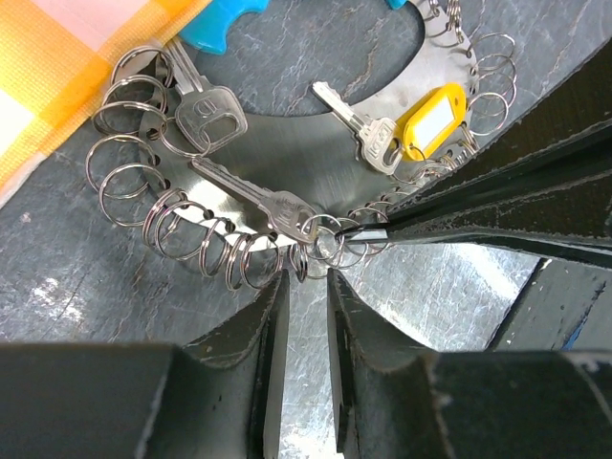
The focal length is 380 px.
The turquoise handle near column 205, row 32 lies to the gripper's left.
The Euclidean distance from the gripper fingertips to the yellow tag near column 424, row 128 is 0.09 m.
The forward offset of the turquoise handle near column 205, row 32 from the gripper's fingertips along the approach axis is 0.06 m.
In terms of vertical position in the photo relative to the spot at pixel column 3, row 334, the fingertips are further up.
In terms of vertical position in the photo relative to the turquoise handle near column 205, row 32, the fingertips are further down.
